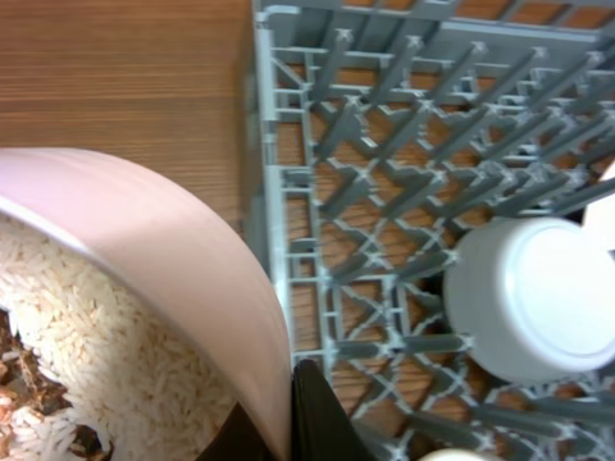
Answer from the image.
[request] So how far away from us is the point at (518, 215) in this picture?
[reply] 34.6 centimetres
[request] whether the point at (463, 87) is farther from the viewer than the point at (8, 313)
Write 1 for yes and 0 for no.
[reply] 1
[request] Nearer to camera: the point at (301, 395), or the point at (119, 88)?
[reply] the point at (301, 395)
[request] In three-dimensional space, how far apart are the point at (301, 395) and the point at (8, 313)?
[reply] 9.7 centimetres
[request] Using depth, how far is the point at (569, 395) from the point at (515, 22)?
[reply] 31.5 centimetres
